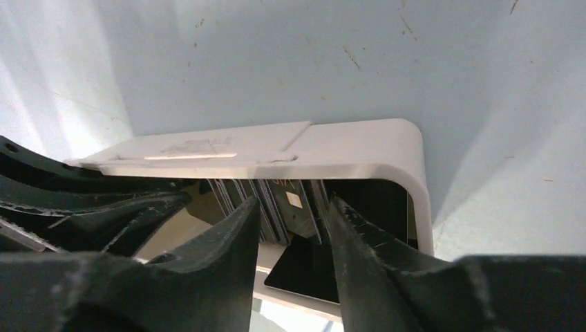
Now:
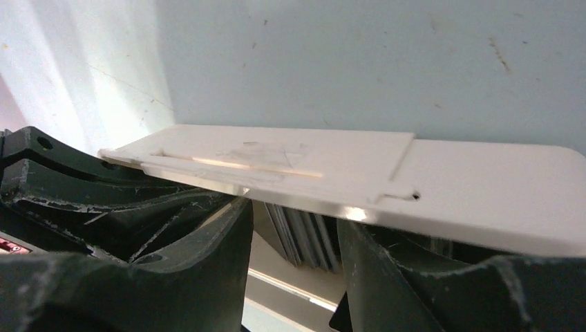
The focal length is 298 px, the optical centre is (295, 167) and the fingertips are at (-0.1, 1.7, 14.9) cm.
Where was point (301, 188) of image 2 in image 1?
[218, 164]
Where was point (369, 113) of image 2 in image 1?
[279, 109]
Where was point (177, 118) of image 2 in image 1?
[134, 131]
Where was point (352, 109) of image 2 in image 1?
[267, 107]
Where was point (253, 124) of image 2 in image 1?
[197, 129]
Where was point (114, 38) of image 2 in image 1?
[73, 66]
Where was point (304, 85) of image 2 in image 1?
[230, 92]
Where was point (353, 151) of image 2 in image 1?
[264, 136]
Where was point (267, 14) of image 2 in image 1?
[195, 38]
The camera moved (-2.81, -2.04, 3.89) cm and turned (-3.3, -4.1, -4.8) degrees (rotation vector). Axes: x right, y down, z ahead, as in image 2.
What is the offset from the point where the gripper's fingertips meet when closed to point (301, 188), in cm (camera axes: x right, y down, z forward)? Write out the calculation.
Same point in image 1: (218, 164)
Lens distortion: small
Corrected for the turn = (218, 164) rotated by (3.3, 4.1, 4.8) degrees = (241, 142)
Parallax in x = 241 - 301 = -60 px
Pixels from centre = 241 - 295 = -54 px
Depth = (focal length * move right - pixels from centre * move ahead) / parallax = (298 * (-2.81) - (-54) * 3.89) / (-60) = (-837.38 - (-210.06)) / (-60) = -627.32 / (-60) = 10.5 cm
Right of the camera = (x - centre x) * depth / focal length = (301 - 295) * 10.5 / 298 = 0.2 cm
Down from the camera = (y - centre y) * depth / focal length = (188 - 167) * 10.5 / 298 = 0.7 cm
From the fingertips = (right, down, depth) - fingertips = (0.2, 0.7, 10.5) - (-0.1, 1.7, 14.9) = (0.3, -1.0, -4.4) cm
Between the fingers? no
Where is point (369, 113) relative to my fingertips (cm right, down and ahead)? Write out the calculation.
Same point in image 1: (279, 109)
Lens distortion: small
Corrected for the turn = (279, 109) rotated by (3.3, 4.1, 4.8) degrees = (306, 91)
Parallax in x = 306 - 369 = -63 px
Pixels from centre = 306 - 295 = 11 px
Depth = (focal length * move right - pixels from centre * move ahead) / parallax = (298 * (-2.81) - 11 * 3.89) / (-63) = (-837.38 - 42.79) / (-63) = -880.17 / (-63) = 14.0 cm
Right of the camera = (x - centre x) * depth / focal length = (369 - 295) * 14.0 / 298 = 3.5 cm
Down from the camera = (y - centre y) * depth / focal length = (113 - 167) * 14.0 / 298 = -2.5 cm
From the fingertips = (right, down, depth) - fingertips = (3.5, -2.5, 14.0) - (-0.1, 1.7, 14.9) = (3.6, -4.2, -0.9) cm
Between the fingers? no
